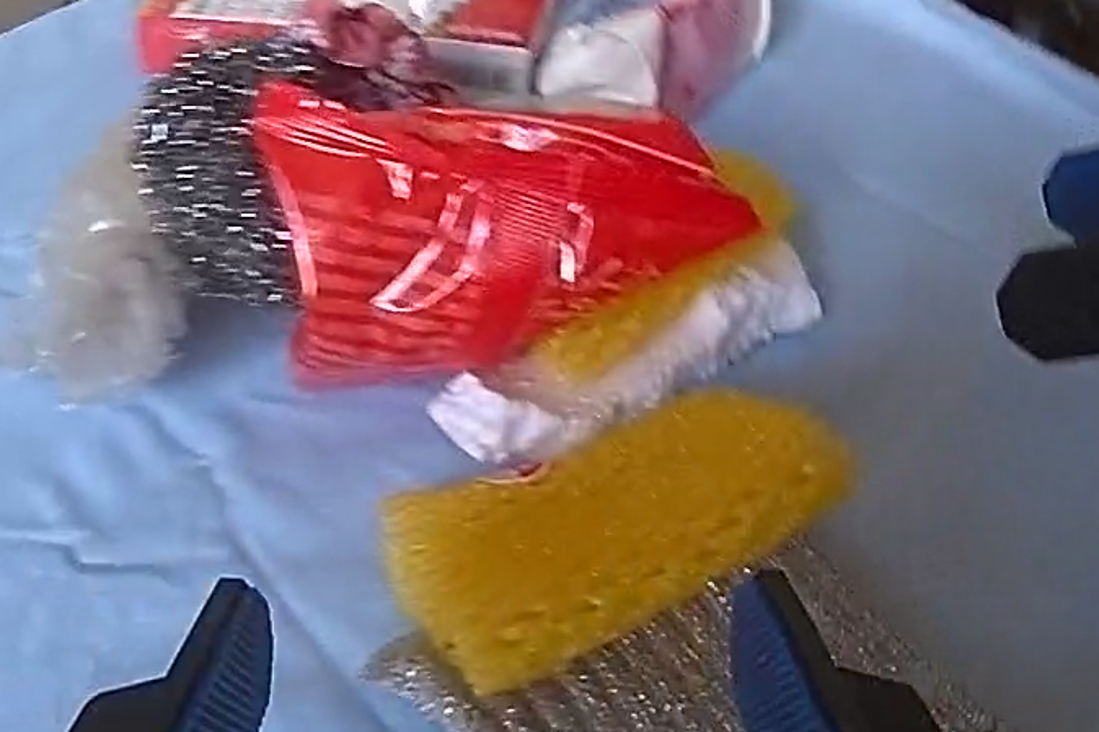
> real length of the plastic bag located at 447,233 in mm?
That's around 89 millimeters.
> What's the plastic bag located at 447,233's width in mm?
I'd put it at 48 millimeters.
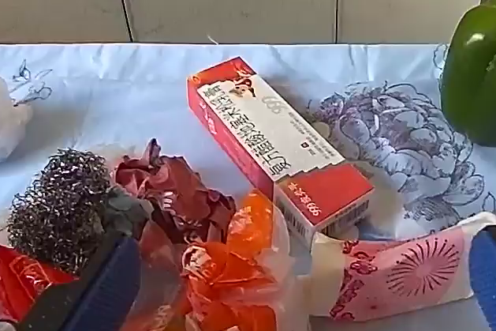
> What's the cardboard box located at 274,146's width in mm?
I'd put it at 46 millimeters.
